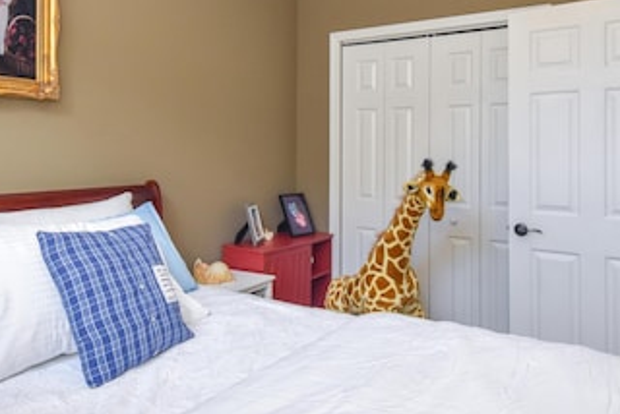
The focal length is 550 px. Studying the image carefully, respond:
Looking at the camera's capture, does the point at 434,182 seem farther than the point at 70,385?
Yes

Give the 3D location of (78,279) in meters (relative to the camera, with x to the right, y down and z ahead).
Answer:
(-0.63, 0.19, 1.49)

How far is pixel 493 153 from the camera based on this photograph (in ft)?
10.4

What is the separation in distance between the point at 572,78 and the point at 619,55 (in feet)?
0.71

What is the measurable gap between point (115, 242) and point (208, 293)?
703mm

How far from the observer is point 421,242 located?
11.3 feet

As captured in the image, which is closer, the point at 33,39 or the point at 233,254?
the point at 33,39

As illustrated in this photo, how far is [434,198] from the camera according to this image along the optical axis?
2.61m

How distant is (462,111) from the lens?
3.25 meters

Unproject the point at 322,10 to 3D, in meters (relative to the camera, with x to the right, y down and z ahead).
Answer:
(0.08, -1.36, 3.66)

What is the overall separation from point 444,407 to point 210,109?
2.25m

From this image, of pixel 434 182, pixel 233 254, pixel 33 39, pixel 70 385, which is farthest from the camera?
pixel 233 254

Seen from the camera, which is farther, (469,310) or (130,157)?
(469,310)

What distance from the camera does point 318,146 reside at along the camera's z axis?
3.75 metres

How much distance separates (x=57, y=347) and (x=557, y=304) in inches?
92.1

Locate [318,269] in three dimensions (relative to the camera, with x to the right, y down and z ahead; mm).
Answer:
(49, 399, 3708)

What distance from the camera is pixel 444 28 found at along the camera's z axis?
323 cm

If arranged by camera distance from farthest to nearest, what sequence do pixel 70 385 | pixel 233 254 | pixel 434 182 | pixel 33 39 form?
pixel 233 254
pixel 434 182
pixel 33 39
pixel 70 385

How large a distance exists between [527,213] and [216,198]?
1683mm

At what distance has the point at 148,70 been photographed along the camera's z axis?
8.78 ft

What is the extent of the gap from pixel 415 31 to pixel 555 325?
181 centimetres

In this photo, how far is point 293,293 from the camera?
11.0 ft

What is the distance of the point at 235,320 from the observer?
6.26ft
